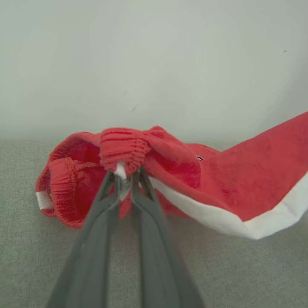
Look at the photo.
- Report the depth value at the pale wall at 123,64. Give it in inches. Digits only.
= 14.4
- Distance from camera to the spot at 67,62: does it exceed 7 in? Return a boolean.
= true
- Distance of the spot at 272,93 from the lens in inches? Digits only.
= 25.6
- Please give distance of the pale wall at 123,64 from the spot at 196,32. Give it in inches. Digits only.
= 6.1
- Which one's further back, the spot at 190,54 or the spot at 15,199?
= spot at 190,54
